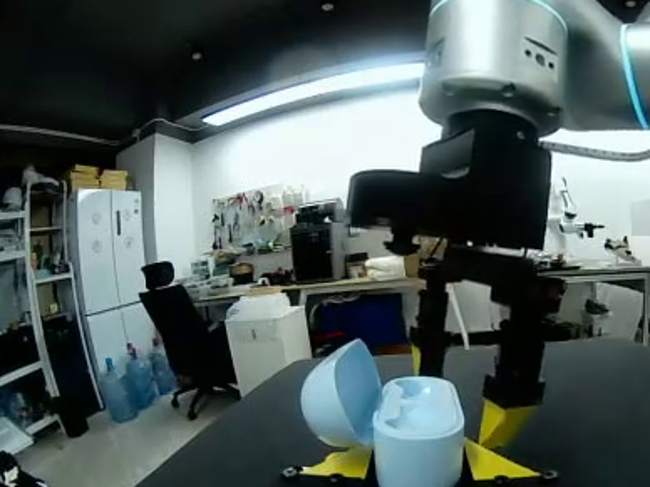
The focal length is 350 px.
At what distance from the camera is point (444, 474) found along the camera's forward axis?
7.6 cm

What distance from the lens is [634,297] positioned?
6.050 feet

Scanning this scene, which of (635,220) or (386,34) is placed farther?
(386,34)

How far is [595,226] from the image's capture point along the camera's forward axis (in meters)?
2.03

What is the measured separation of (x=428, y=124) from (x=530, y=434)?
3.08 metres

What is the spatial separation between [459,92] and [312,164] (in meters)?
3.30

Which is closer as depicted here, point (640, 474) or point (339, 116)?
point (640, 474)

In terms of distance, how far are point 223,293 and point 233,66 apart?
7.342 feet

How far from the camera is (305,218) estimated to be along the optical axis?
2997mm

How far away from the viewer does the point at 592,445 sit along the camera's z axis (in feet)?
0.72

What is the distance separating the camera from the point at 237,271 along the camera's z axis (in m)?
3.51

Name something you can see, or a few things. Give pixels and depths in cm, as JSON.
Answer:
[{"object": "case", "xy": [416, 449], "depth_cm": 7.7}]

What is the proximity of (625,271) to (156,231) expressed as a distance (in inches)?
159.31

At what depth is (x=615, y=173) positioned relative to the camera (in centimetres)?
225.0

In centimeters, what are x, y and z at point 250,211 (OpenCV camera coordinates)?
(-78.3, -34.3, 363.1)

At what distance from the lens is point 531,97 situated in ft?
0.53

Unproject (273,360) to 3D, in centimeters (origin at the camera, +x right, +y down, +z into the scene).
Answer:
(-35.3, 73.2, 219.1)

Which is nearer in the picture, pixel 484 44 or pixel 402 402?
pixel 402 402
